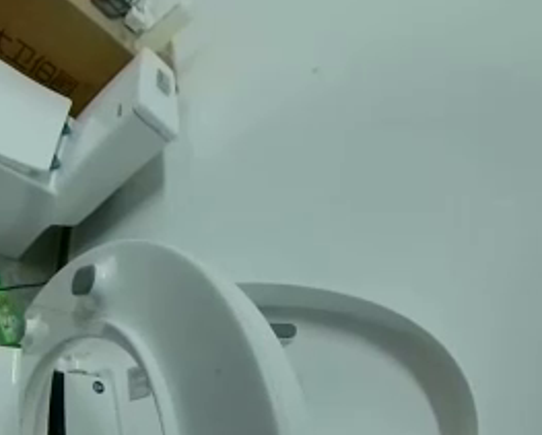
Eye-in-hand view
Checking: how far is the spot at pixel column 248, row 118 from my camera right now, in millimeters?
777 mm
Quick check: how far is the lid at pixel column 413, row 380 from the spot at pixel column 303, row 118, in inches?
21.3 in
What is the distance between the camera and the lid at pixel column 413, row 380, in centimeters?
29.1 cm
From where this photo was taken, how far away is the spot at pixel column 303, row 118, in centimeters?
67.2 cm
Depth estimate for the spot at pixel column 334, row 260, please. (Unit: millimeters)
457 mm
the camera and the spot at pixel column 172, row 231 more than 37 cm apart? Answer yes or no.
yes
